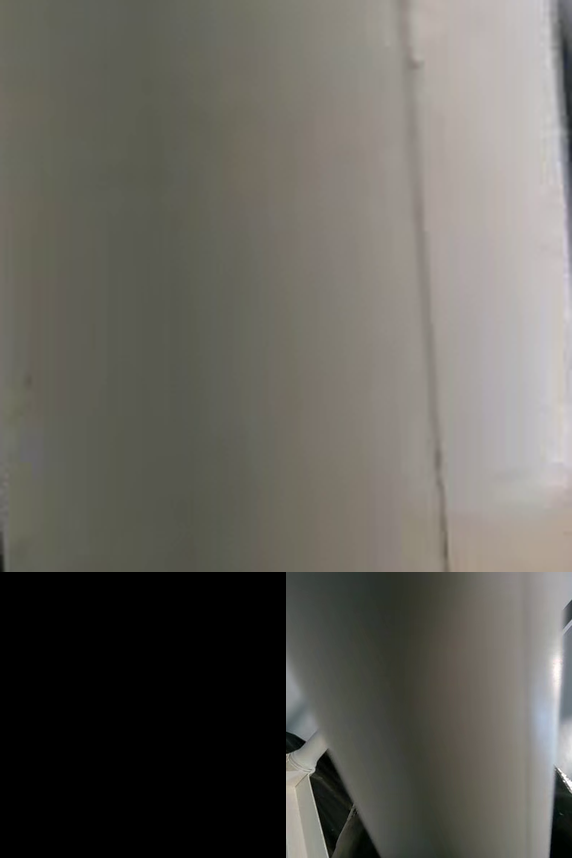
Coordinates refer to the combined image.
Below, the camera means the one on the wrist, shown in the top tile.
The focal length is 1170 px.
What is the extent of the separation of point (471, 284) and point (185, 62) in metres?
0.019

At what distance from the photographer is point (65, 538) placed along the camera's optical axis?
6.3 cm

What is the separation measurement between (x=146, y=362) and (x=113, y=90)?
0.014 metres

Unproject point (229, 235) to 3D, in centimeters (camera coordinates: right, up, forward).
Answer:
(-0.3, 0.3, 6.1)

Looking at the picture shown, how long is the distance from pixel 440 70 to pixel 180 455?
0.079ft

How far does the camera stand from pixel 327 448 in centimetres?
6.1

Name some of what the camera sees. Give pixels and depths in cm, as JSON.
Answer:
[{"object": "leg", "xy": [258, 310], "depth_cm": 6.1}]

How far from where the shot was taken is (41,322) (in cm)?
6.5

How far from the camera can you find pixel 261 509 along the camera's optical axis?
0.200 ft

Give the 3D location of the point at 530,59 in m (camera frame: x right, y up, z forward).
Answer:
(0.013, 0.013, 0.068)

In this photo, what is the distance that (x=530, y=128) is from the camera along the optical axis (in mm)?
68

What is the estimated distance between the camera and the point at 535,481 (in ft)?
0.214

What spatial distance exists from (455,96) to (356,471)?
0.020 meters

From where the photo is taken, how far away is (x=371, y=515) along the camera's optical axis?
6.1cm

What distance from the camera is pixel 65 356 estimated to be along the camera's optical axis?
64 mm
